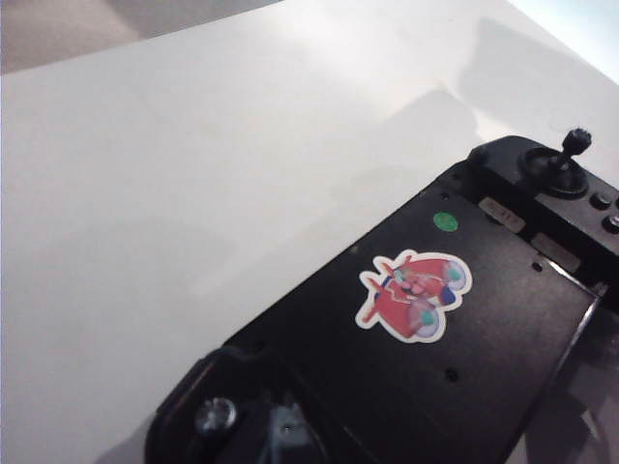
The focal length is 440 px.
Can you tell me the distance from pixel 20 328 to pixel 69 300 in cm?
1.6

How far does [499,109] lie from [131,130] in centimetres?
22.1

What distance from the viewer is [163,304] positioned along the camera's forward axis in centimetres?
15.9

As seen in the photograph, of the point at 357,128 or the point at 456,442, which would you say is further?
the point at 357,128

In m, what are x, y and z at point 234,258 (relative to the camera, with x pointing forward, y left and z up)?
(0.176, 0.033, -0.010)

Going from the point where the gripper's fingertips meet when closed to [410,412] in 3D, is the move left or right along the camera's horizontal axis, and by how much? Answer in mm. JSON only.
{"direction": "right", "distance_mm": 37}

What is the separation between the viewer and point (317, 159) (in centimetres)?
21.8

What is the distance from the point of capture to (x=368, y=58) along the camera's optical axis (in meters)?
0.28

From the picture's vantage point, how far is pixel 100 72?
213 mm

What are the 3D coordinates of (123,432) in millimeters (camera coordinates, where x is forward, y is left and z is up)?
(134, 59, -61)

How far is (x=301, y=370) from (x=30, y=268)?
10.2 cm

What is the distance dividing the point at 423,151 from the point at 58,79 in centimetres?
18.4

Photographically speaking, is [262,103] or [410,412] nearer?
[410,412]

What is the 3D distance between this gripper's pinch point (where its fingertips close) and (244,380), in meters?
0.03

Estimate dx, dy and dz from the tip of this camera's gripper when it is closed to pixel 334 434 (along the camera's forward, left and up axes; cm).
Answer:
(2.4, -1.4, -1.6)

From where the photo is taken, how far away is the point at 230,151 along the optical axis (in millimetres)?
206

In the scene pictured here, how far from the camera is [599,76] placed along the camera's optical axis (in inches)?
13.73

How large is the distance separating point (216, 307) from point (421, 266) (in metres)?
0.08

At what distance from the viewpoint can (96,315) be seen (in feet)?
0.49

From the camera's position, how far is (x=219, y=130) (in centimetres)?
21.2

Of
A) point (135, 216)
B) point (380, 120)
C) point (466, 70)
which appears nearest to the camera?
point (135, 216)

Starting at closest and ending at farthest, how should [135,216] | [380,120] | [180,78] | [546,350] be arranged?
1. [546,350]
2. [135,216]
3. [180,78]
4. [380,120]

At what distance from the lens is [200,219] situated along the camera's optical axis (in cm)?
18.2

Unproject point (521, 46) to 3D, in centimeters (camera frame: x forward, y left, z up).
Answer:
(34.0, -15.7, 14.4)

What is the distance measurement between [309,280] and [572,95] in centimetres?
27.9

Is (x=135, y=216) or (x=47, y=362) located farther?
(x=135, y=216)

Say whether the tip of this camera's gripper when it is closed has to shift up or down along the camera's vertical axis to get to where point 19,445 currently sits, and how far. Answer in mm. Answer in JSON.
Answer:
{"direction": "down", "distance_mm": 23}
